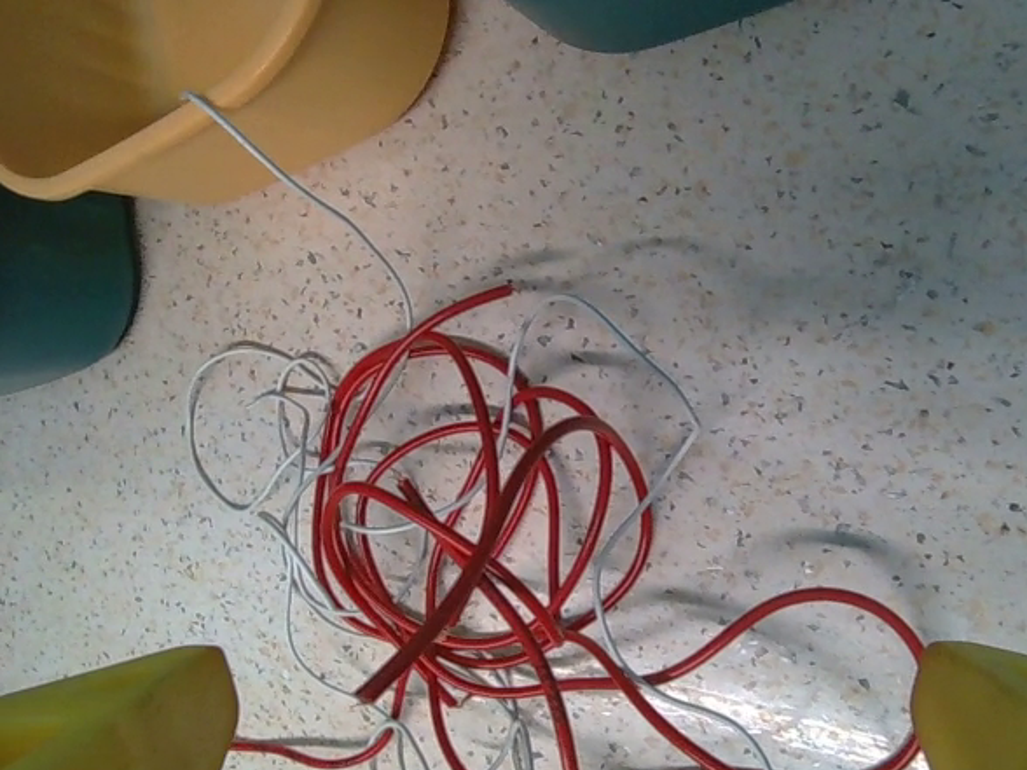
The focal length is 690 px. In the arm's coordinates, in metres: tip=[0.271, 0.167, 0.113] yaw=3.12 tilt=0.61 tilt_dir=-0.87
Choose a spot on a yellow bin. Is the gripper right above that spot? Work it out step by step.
Yellow bin: at (264, 89)
Spot straight below the gripper: (728, 545)
Offset right in the image ≈ -0.100 m
Offset up in the image ≈ 0.118 m
Image right, in the arm's axes = (cos(yaw), sin(yaw)) = (cos(3.12), sin(3.12)) = (-1.000, 0.022)
Image up, in the arm's axes = (-sin(yaw), cos(yaw)) = (-0.022, -1.000)
Move = offset right × image right + offset up × image up = -0.100 × (-1.000, 0.022) + 0.118 × (-0.022, -1.000) = (0.097, -0.120) m
New position = tip + move = (0.271, 0.167) + (0.097, -0.120) = (0.368, 0.047) m
Length of the move = √(0.097² + (-0.120)²) = 0.154 m
Lined up (within 0.02 m)? 0.154 ≥ 0.02, so no
